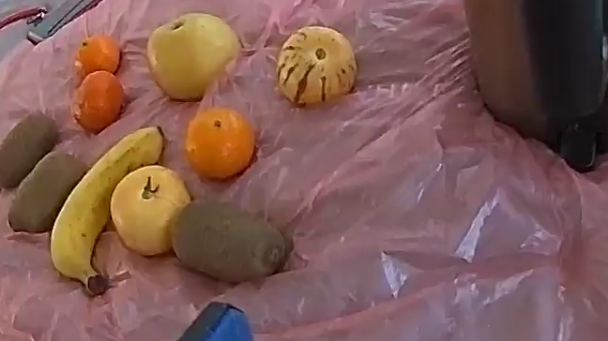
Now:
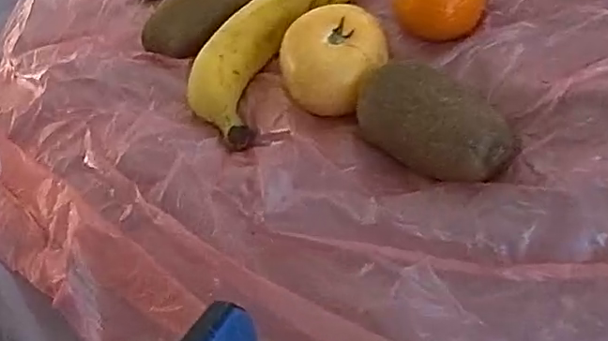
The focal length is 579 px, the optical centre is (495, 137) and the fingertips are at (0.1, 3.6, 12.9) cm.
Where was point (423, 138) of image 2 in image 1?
[217, 255]
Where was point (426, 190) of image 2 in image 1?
[228, 292]
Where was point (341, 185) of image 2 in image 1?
[170, 302]
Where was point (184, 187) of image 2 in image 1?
[64, 331]
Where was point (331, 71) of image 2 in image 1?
[148, 220]
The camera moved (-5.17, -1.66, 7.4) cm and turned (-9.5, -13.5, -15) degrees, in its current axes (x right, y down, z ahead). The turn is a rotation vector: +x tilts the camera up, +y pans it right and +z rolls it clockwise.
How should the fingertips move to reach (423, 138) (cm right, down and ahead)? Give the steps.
Same point in image 1: (217, 255)
Lens distortion: too large to triangulate
Depth ~ 22.4 cm
Right of the camera = (x - centre x) * depth / focal length = (423 - 495) * 22.4 / 579 = -2.8 cm
Down from the camera = (y - centre y) * depth / focal length = (138 - 137) * 22.4 / 579 = 0.0 cm
From the fingertips = (right, down, depth) - fingertips = (-2.8, 0.0, 22.4) - (0.1, 3.6, 12.9) = (-2.9, -3.6, 9.5) cm
Between the fingers? no
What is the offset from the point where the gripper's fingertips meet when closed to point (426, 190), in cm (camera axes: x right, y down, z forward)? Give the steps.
Same point in image 1: (228, 292)
Lens distortion: too large to triangulate
Depth ~ 21.5 cm
Right of the camera = (x - centre x) * depth / focal length = (426 - 495) * 21.5 / 579 = -2.6 cm
Down from the camera = (y - centre y) * depth / focal length = (190 - 137) * 21.5 / 579 = 2.0 cm
From the fingertips = (right, down, depth) - fingertips = (-2.6, 2.0, 21.5) - (0.1, 3.6, 12.9) = (-2.7, -1.6, 8.6) cm
Between the fingers? no
